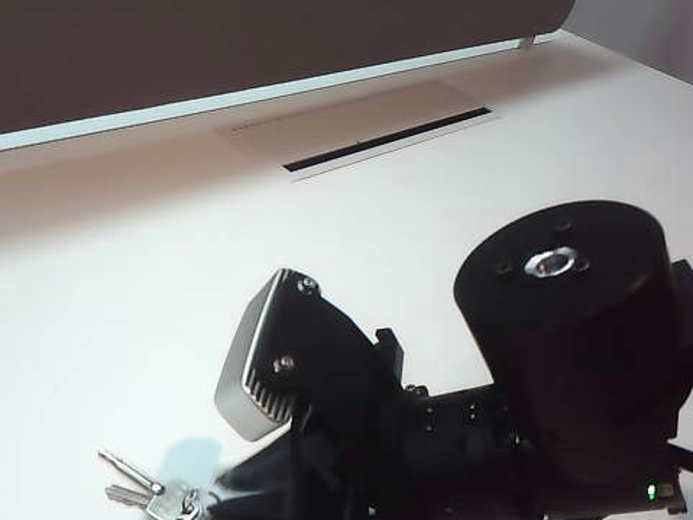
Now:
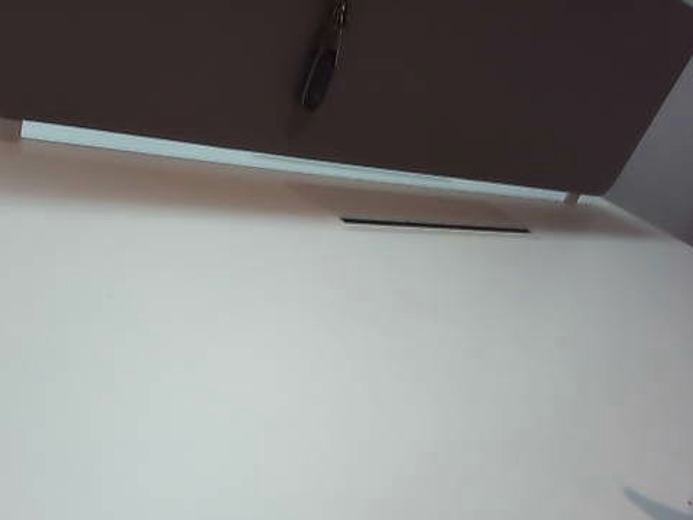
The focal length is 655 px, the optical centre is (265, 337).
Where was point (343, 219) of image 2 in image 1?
[286, 166]
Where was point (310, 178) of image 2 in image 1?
[242, 113]
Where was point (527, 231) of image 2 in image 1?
[485, 110]
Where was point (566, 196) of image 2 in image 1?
[520, 42]
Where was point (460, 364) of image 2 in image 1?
[441, 348]
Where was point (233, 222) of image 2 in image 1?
[169, 218]
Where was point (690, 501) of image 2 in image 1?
hidden
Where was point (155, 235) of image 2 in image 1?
[87, 273]
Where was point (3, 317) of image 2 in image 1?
out of view
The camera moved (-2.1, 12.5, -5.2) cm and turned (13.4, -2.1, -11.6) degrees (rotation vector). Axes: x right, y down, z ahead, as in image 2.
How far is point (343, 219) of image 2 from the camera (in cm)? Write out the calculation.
In image 1: (286, 166)
Lens distortion: small
With the camera's turn undone = (286, 166) rotated by (-13.4, 2.1, 11.6) degrees = (327, 332)
Shift in y = 332 - 219 = 113 px
Pixels from centre = 332 - 337 = -5 px
Depth = (focal length · move down - pixels from centre · move ahead) / shift = (655 · 12.5 - (-5) · (-5.2)) / 113 = (8187.5 - 26) / 113 = 8161.5 / 113 = 72.2 cm
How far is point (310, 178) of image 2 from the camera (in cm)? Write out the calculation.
In image 1: (242, 113)
Lens distortion: small
With the camera's turn undone = (242, 113) rotated by (-13.4, 2.1, 11.6) degrees = (295, 275)
Shift in y = 275 - 178 = 97 px
Pixels from centre = 275 - 337 = -62 px
Depth = (focal length · move down - pixels from centre · move ahead) / shift = (655 · 12.5 - (-62) · (-5.2)) / 97 = (8187.5 - 322.4) / 97 = 7865.1 / 97 = 81.1 cm
